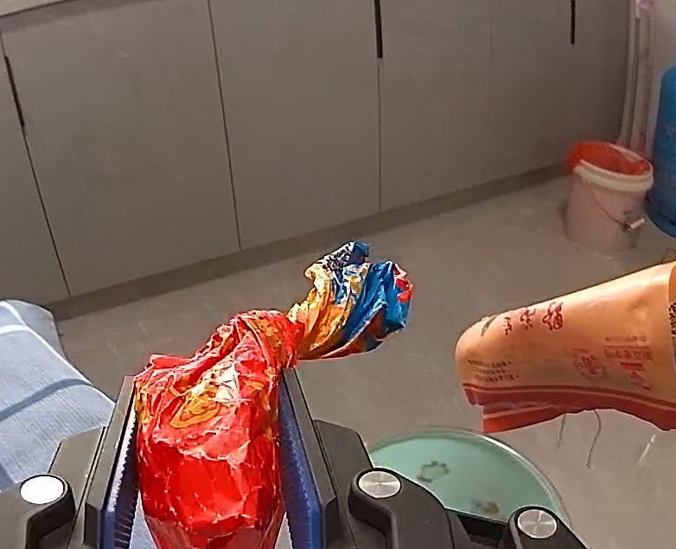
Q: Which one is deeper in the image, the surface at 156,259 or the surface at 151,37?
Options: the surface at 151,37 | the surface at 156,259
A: the surface at 156,259
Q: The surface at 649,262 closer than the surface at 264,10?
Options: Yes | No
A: No
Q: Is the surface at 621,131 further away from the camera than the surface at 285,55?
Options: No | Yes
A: Yes
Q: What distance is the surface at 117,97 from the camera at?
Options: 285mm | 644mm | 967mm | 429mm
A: 967mm
